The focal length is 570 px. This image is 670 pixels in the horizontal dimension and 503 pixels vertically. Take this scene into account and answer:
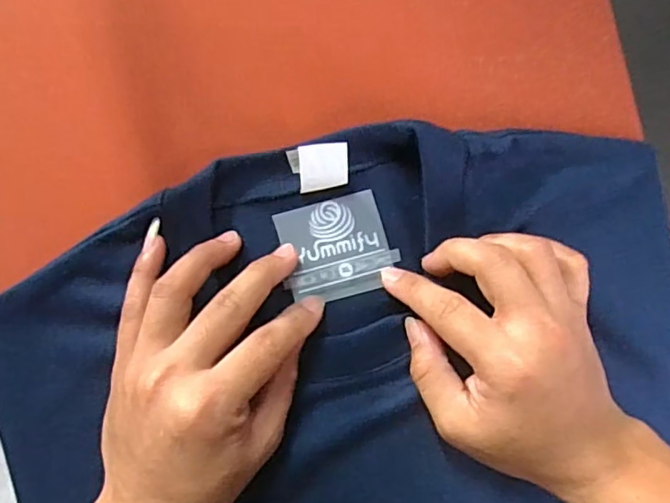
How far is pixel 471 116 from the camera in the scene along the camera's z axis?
334mm

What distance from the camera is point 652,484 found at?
272 mm

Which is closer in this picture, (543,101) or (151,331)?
(151,331)

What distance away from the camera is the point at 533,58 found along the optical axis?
1.121ft

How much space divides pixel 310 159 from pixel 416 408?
0.15 meters

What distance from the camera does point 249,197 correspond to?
313 mm

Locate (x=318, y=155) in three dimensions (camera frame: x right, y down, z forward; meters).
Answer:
(-0.008, -0.050, 0.295)

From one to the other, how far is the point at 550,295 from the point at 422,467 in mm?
121

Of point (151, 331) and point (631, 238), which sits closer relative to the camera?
point (151, 331)

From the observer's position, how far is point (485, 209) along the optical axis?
12.92 inches

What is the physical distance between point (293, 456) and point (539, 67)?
0.27 m

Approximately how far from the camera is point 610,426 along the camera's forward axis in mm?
285

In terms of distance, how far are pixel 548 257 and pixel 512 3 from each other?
0.16 meters

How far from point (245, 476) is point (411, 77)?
23.7 centimetres

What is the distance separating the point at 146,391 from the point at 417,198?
171mm

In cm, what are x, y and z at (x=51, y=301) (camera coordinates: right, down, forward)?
(-15.5, 2.7, 31.1)

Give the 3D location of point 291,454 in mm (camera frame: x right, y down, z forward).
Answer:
(-24, 111, 311)

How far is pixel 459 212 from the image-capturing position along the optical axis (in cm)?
32.7

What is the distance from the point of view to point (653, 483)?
0.27 m

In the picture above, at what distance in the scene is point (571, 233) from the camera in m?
0.33

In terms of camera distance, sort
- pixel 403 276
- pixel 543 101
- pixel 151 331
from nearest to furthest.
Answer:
pixel 151 331, pixel 403 276, pixel 543 101

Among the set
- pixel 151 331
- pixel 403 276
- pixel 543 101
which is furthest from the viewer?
pixel 543 101
